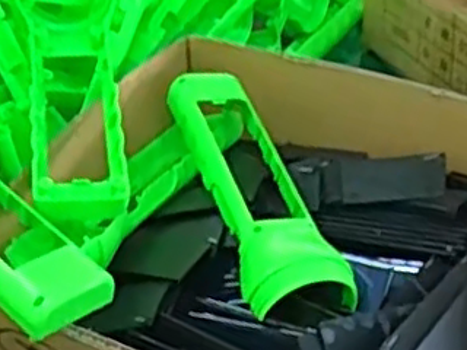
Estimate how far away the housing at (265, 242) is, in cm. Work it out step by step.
Opposite edges: (202, 73), (343, 308)
True span ≈ 13.4 cm
Span in the image = √((343 − 202)² + (308 − 73)²) = 274 px
Focal length ≈ 900 px
Depth = focal length × true span / span in the image = 900 × 13.4 / 274 = 44.0 cm
